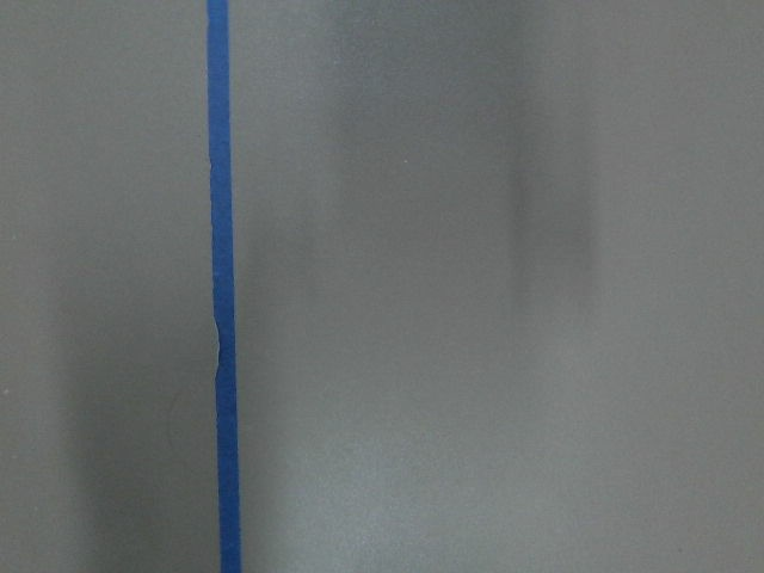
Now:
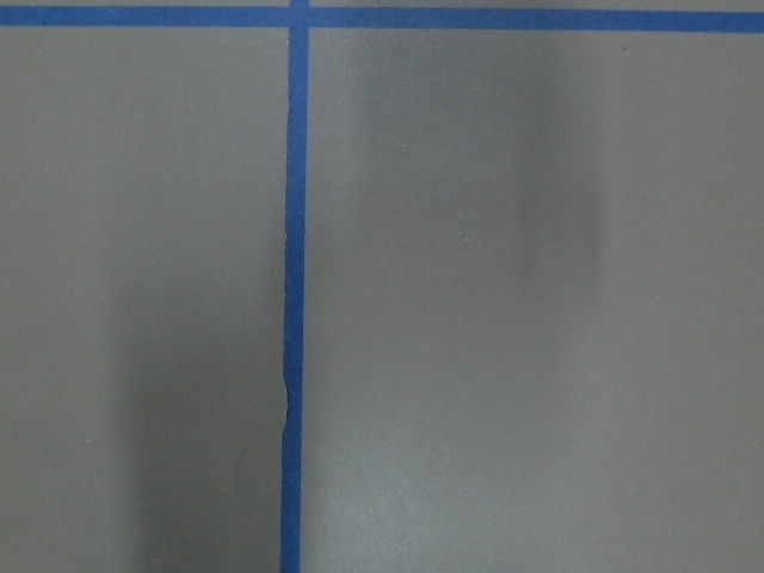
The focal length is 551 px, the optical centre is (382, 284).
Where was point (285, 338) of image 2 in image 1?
[215, 276]
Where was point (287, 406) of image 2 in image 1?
[219, 348]
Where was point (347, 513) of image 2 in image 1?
[287, 456]
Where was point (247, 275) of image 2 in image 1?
[171, 210]
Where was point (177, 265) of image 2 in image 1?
[95, 202]
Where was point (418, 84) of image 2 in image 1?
out of view
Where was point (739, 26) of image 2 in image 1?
out of view
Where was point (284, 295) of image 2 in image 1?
[212, 231]
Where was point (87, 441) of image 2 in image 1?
[8, 391]
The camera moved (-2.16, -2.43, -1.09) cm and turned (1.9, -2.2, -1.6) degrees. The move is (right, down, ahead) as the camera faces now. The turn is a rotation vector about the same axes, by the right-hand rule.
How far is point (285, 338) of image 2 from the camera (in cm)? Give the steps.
In image 1: (215, 276)
Lens distortion: small
Without the rotation = (215, 276) rotated by (-1.9, 2.2, 1.6) degrees = (238, 290)
Disparity in y = 290 - 338 = -48 px
Pixels from centre = 290 - 284 = 6 px
Depth = (focal length * move down - pixels from centre * move ahead) / disparity = (551 * (-2.43) - 6 * (-1.09)) / (-48) = (-1338.93 - (-6.54)) / (-48) = -1332.39 / (-48) = 27.8 cm
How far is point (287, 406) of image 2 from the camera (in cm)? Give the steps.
In image 1: (219, 348)
Lens distortion: small
Without the rotation = (219, 348) rotated by (-1.9, 2.2, 1.6) degrees = (239, 362)
Disparity in x = 239 - 287 = -48 px
Pixels from centre = 239 - 382 = -143 px
Depth = (focal length * move right - pixels from centre * move ahead) / disparity = (551 * (-2.16) - (-143) * (-1.09)) / (-48) = (-1190.16 - 155.87) / (-48) = -1346.03 / (-48) = 28.0 cm
